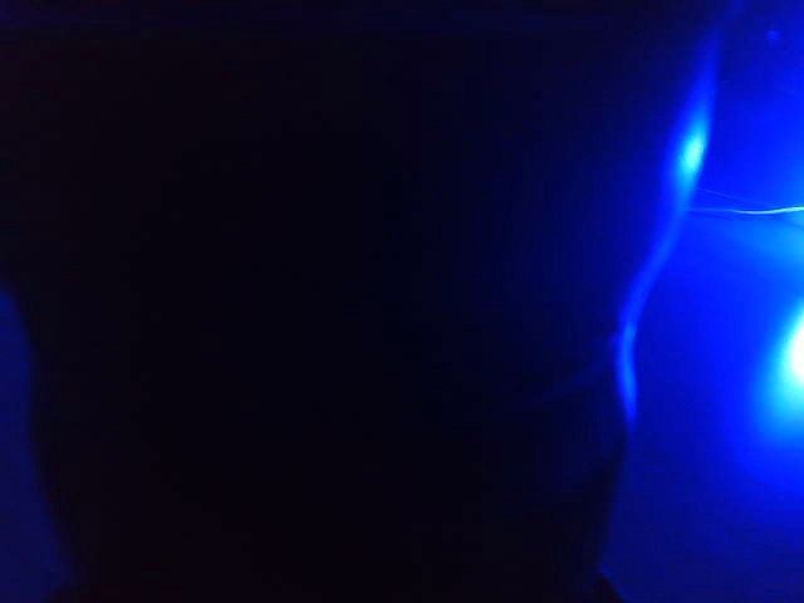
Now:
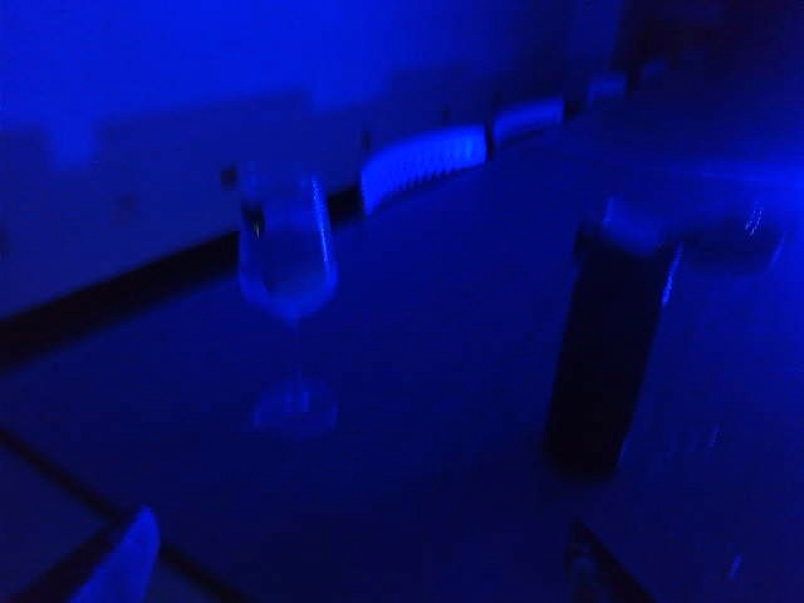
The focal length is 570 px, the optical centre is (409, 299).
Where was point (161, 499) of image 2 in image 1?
out of view
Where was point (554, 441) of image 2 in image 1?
out of view
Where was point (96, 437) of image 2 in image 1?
out of view
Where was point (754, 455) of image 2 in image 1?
out of view
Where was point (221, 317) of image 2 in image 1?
out of view
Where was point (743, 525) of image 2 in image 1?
out of view
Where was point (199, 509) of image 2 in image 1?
out of view
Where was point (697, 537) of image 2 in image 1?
out of view
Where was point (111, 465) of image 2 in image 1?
out of view
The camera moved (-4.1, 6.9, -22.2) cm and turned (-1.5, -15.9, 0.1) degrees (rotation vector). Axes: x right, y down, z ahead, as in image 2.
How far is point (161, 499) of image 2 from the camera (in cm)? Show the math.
Match in image 1: out of view, so can't triangulate
Depth ≈ 43.4 cm
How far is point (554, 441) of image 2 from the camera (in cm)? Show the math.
Match in image 1: out of view, so can't triangulate
Depth ≈ 48.3 cm
